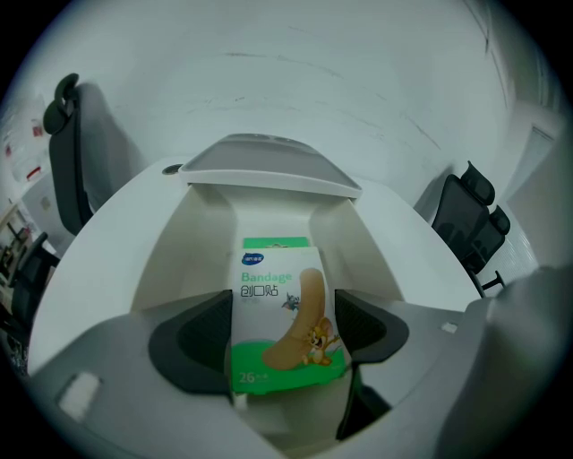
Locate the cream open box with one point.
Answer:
(193, 261)

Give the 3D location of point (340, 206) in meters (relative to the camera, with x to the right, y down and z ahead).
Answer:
(0.063, -0.025, 0.152)

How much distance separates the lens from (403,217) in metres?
0.328

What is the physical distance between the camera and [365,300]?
63 millimetres

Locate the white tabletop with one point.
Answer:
(107, 241)

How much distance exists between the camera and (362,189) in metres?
0.139

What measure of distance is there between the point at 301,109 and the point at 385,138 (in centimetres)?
34.5

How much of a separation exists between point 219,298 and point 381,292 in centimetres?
12.0

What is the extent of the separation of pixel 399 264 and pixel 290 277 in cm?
22.9

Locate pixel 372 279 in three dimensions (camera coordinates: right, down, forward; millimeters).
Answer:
(76, 45, 103)

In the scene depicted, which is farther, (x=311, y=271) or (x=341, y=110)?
(x=341, y=110)

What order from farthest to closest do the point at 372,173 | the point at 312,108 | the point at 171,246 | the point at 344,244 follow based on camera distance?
the point at 372,173, the point at 312,108, the point at 344,244, the point at 171,246

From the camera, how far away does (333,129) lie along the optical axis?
372 millimetres

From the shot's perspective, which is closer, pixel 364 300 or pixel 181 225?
pixel 364 300

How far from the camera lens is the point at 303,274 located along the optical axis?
0.096 m

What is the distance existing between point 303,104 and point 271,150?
0.286 m

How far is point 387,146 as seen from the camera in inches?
16.47

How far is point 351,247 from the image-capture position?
0.438 ft

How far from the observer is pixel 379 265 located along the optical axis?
0.099 meters
